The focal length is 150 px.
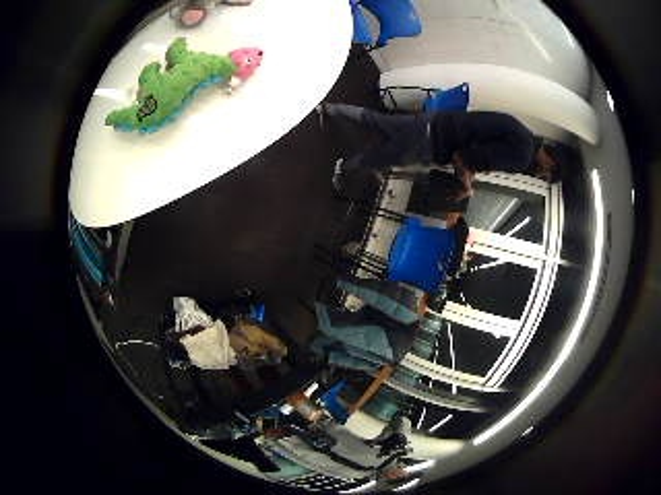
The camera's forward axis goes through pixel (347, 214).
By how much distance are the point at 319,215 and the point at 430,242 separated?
99.4 centimetres

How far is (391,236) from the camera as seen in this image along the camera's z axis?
2.366m

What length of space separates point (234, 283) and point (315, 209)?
0.916 m

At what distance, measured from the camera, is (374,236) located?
2364mm

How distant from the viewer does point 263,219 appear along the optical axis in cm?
102.1

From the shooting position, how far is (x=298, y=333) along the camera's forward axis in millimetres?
1489

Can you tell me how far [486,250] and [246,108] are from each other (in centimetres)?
246.3

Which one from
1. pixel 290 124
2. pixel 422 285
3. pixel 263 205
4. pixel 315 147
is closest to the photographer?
pixel 290 124

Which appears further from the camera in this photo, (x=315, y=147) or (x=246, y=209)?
(x=315, y=147)

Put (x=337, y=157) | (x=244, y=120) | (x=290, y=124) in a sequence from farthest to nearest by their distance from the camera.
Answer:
(x=337, y=157) > (x=290, y=124) > (x=244, y=120)

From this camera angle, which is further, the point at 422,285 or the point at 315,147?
the point at 315,147

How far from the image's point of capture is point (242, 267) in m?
0.931

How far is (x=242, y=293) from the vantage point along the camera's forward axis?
937 millimetres

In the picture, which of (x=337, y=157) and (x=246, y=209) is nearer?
(x=246, y=209)

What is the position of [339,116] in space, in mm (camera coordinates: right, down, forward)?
(-81, -777, 1151)

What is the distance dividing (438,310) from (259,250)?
4.942 ft

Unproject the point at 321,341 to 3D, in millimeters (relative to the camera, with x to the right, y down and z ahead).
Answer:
(-208, 962, 893)

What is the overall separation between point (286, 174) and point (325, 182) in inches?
16.56

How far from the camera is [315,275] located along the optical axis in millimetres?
1557

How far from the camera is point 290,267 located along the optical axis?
1.287 m

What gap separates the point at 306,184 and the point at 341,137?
63.7cm

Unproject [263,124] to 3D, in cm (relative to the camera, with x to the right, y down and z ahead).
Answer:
(-17.3, -17.2, 25.8)

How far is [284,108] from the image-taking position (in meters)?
0.280
